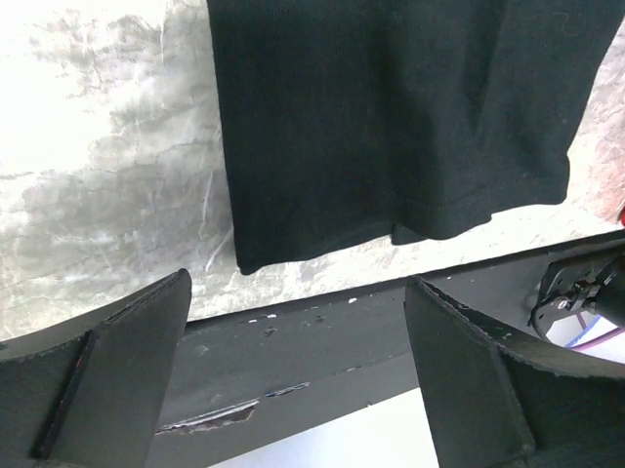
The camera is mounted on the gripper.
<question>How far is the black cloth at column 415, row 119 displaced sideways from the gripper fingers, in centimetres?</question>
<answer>right 5.1</answer>
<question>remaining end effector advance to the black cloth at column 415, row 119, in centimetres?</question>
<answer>6.6</answer>
